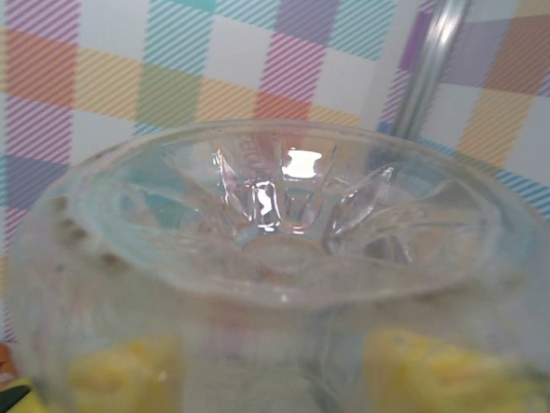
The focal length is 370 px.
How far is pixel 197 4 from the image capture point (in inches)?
19.93

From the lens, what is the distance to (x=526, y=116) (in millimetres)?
422

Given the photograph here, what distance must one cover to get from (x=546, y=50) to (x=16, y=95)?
2.214 ft

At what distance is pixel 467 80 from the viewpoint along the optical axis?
0.52 metres

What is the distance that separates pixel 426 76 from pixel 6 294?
785 millimetres

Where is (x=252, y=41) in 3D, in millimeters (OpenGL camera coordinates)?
(-33, 243, -538)

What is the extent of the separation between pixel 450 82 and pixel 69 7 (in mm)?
549

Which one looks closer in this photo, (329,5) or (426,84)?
(329,5)

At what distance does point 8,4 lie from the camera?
0.47 metres

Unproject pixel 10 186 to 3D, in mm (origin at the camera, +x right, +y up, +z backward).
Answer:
(-405, 31, -548)

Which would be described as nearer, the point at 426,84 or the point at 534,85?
the point at 534,85

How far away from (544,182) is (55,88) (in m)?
0.63

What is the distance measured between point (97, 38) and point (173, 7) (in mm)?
113

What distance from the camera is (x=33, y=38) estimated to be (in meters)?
0.48

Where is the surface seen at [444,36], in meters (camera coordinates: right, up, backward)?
(0.260, 0.259, -0.562)

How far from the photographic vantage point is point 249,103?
57.2 centimetres

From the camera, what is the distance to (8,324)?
2.071 ft

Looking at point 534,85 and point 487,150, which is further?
point 487,150

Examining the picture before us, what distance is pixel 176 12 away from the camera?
505 millimetres

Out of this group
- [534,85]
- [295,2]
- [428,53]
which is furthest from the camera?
[428,53]

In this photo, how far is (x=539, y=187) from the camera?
39.5 centimetres

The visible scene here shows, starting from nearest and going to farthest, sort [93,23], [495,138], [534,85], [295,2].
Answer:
[534,85] < [495,138] < [93,23] < [295,2]

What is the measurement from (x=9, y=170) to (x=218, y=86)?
33.9 centimetres
